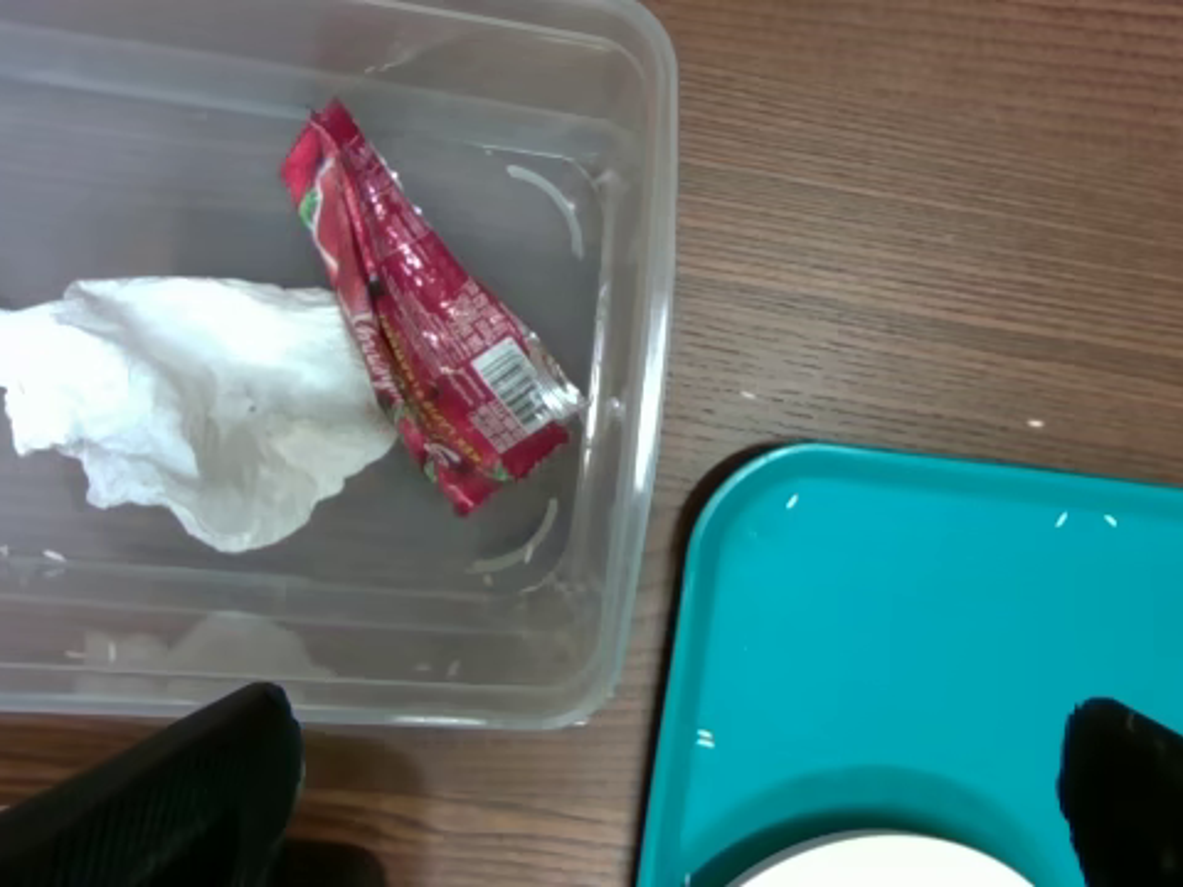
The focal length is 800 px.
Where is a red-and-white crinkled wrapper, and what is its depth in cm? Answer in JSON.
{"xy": [479, 397], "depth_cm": 27.9}
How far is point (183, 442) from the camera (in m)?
0.25
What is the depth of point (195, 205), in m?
0.28
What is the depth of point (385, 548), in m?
0.29
